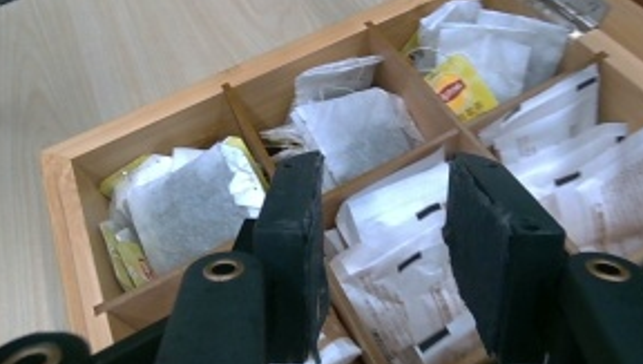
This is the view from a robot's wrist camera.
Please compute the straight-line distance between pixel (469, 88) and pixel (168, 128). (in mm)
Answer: Around 129 millimetres, point to point.
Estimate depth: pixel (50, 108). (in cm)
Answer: 32.2 centimetres, roughly.
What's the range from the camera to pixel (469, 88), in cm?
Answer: Estimated at 20.3 centimetres.
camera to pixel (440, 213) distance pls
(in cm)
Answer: Depth: 17.6 centimetres.
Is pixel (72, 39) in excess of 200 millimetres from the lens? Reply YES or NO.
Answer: YES
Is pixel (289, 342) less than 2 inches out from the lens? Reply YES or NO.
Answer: NO
